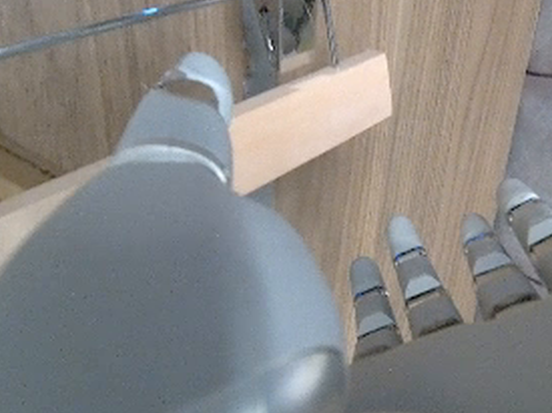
The real-world distance between the spot at pixel (314, 209) and the spot at pixel (540, 33) is approximately 258 mm.
The segment joining the spot at pixel (484, 161) and the spot at pixel (448, 273) has a length of 105 mm.
Of the spot at pixel (540, 33) and the spot at pixel (342, 173), the one sitting further away is the spot at pixel (540, 33).
